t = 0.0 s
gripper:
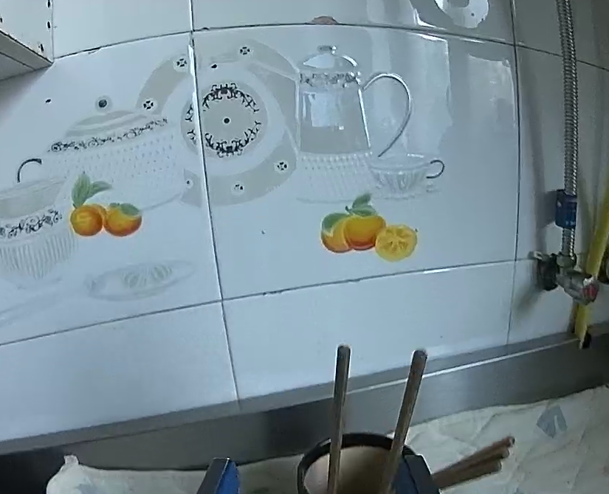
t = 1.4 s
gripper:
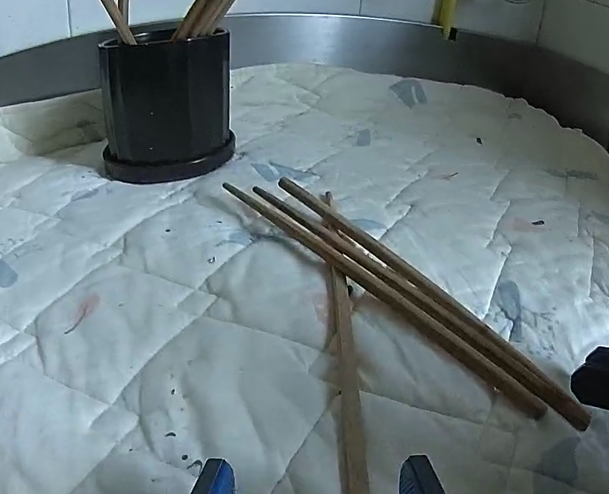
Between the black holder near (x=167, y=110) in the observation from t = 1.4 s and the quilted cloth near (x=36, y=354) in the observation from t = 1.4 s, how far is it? 20.1 cm
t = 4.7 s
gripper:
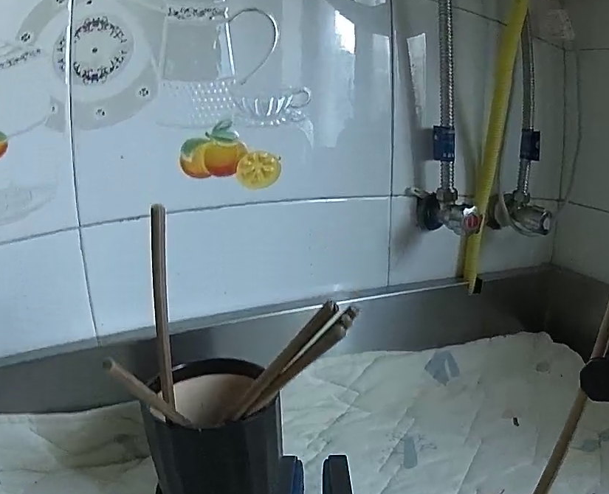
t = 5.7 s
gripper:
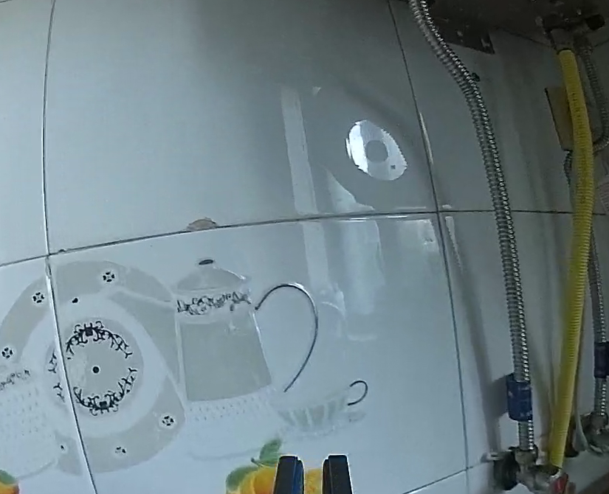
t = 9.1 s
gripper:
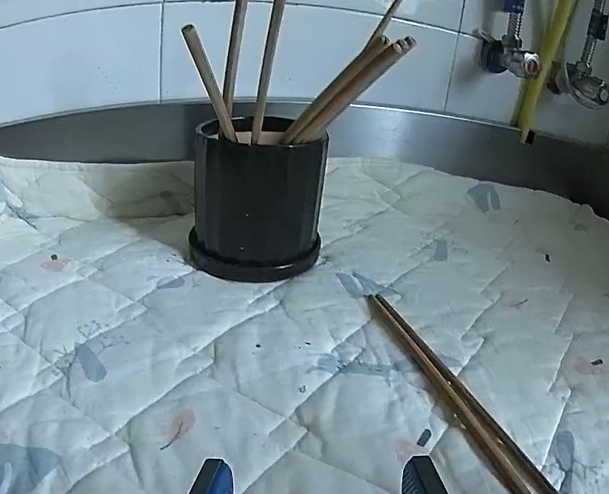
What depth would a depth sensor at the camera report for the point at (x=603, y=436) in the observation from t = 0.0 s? 45.3 cm
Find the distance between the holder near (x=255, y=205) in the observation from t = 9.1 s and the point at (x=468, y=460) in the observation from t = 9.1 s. 22.5 cm
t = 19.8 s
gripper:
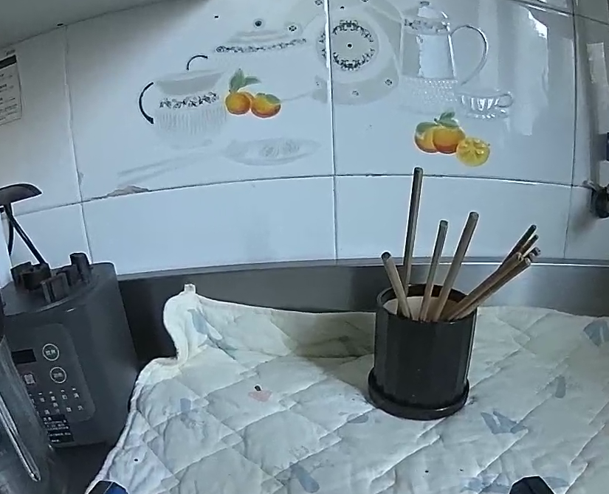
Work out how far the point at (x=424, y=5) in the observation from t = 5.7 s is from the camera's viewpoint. 34.5 cm
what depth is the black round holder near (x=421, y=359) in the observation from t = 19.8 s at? 41.9 cm
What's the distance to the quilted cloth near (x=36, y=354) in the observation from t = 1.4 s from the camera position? 18.4 cm
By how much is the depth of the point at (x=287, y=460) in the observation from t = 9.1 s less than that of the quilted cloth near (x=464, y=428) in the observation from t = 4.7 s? 21.8 cm
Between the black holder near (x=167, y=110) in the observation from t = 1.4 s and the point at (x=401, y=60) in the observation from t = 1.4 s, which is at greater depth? the point at (x=401, y=60) in the observation from t = 1.4 s
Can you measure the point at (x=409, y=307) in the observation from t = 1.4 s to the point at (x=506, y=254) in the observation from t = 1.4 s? 10.4 cm
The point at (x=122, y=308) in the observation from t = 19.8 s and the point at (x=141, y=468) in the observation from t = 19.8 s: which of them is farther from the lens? the point at (x=122, y=308) in the observation from t = 19.8 s
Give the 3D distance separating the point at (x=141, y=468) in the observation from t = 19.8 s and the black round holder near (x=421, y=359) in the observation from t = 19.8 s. 29.0 cm
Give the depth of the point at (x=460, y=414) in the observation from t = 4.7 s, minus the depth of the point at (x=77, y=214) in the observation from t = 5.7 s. 14.3 cm
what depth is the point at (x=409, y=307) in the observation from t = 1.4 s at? 21.4 cm
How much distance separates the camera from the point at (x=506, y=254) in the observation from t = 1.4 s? 27.5 cm
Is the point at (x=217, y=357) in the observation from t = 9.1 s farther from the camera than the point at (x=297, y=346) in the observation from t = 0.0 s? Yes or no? no
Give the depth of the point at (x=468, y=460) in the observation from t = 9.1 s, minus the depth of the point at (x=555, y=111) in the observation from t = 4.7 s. -39.4 cm
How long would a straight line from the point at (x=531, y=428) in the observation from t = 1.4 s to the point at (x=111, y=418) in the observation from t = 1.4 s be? 17.3 cm
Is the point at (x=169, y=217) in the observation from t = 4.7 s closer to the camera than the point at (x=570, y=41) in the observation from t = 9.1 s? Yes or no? yes
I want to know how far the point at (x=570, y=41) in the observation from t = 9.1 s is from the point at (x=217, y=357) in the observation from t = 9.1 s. 59.7 cm
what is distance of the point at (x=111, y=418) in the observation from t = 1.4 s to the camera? 15.8 cm
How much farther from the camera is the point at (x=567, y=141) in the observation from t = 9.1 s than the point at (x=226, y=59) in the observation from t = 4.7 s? 16.4 cm
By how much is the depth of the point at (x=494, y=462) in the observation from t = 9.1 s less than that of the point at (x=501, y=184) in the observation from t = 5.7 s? 16.7 cm
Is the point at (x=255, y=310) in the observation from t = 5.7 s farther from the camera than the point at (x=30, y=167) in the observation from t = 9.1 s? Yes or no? no
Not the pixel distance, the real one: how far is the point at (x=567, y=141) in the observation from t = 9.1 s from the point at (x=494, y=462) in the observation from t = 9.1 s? 53.5 cm
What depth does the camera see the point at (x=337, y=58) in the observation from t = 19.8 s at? 51.7 cm
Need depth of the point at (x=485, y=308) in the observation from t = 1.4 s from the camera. 22.8 cm
